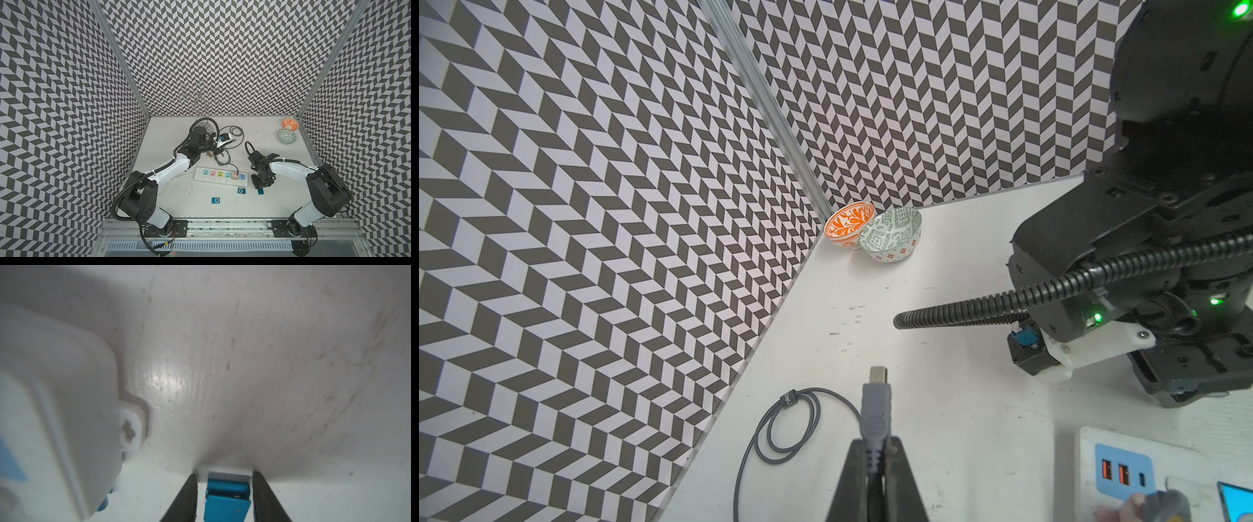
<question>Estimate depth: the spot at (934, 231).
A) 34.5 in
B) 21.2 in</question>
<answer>B) 21.2 in</answer>
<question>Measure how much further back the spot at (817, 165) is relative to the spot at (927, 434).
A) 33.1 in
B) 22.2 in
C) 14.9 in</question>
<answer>C) 14.9 in</answer>
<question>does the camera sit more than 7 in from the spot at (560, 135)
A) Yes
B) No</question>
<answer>A) Yes</answer>
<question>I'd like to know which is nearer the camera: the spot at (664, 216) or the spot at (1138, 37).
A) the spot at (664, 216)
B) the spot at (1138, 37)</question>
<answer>B) the spot at (1138, 37)</answer>
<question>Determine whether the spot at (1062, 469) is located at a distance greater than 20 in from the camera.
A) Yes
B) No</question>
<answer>B) No</answer>
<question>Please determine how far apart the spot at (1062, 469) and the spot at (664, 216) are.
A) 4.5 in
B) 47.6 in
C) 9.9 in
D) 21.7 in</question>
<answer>D) 21.7 in</answer>
